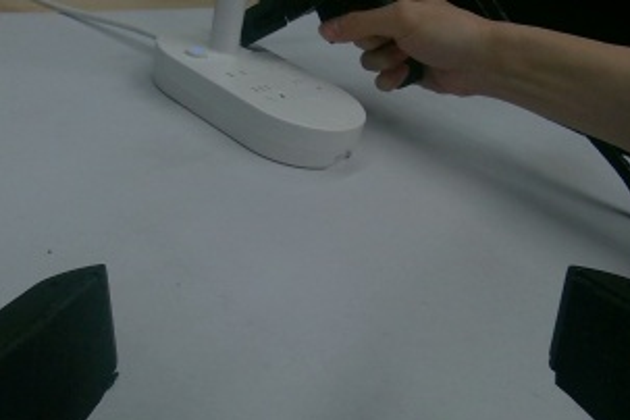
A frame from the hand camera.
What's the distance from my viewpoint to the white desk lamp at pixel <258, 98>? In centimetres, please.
30
